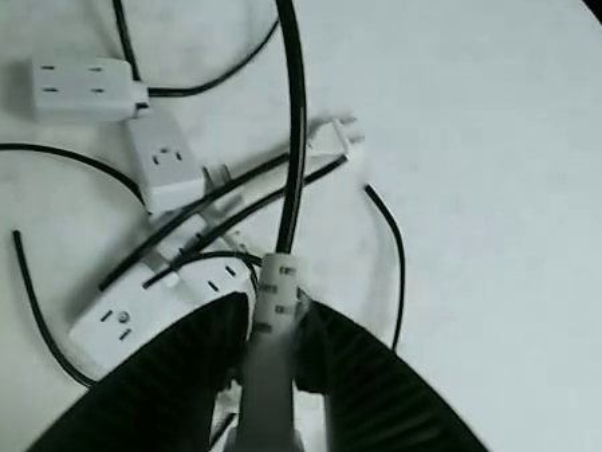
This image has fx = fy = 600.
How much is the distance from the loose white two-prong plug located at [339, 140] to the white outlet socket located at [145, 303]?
Around 5.6 inches

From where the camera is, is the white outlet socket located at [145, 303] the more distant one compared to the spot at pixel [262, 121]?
Nope

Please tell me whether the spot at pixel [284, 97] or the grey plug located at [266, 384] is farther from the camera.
The spot at pixel [284, 97]

